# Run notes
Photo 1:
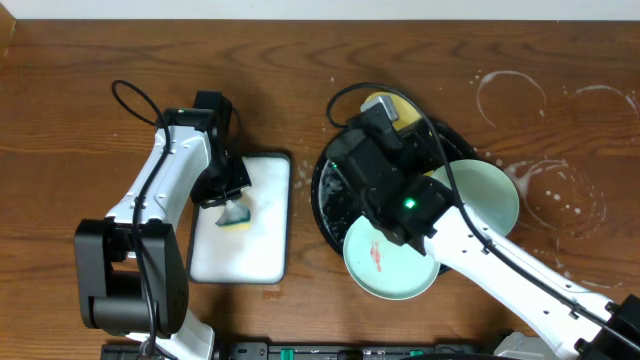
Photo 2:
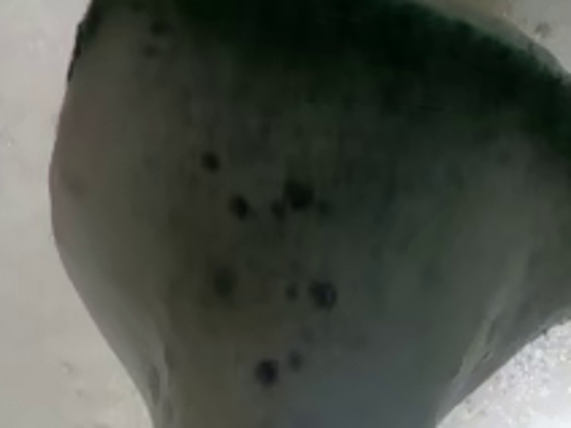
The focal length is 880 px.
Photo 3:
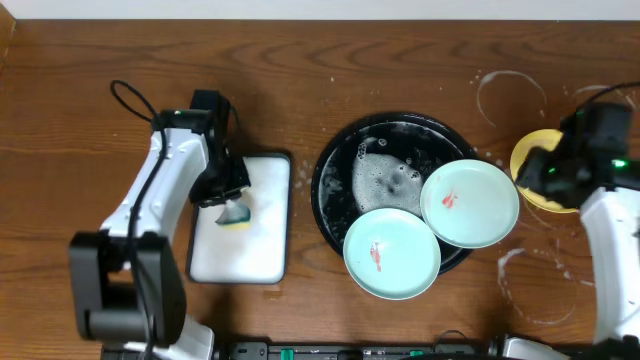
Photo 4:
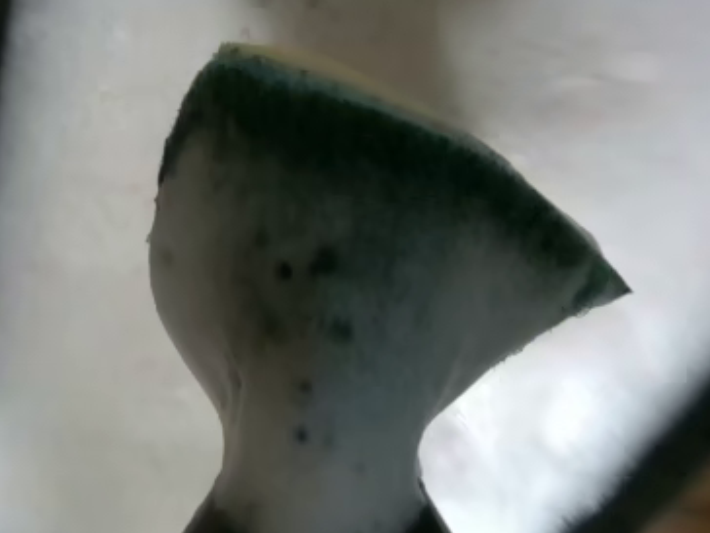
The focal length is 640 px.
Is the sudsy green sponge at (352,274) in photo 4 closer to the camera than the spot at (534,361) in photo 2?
yes
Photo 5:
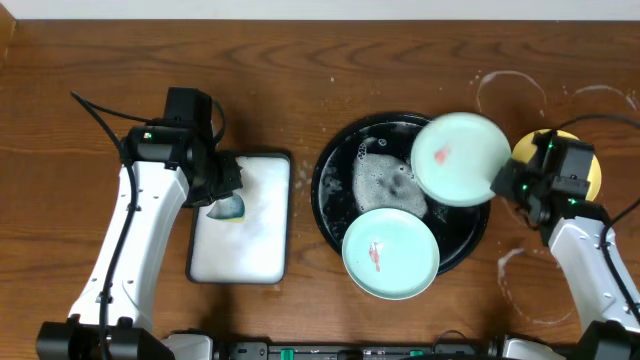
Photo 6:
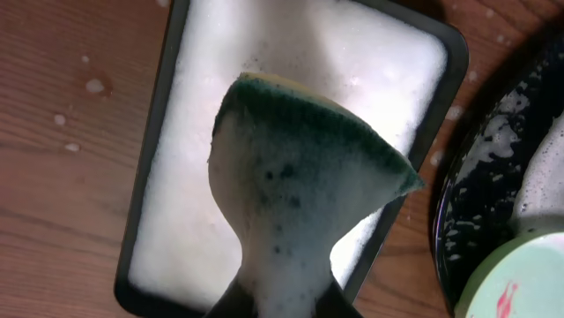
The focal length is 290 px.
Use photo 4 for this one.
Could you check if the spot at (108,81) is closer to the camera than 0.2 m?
yes
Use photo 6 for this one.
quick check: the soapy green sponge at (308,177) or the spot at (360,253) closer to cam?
the soapy green sponge at (308,177)
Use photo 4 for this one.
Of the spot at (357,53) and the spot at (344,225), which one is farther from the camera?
the spot at (357,53)
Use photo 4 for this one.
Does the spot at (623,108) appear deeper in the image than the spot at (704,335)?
no
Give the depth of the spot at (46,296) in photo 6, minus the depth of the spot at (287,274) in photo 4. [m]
0.183 m
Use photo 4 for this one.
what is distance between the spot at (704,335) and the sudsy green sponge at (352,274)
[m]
0.122 m
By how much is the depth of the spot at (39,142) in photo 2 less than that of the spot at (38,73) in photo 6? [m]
0.076 m
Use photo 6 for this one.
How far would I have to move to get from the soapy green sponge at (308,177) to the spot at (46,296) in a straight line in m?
0.308 m
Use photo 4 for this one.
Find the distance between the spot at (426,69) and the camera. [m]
0.125 m
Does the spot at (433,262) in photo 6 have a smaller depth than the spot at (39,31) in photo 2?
no
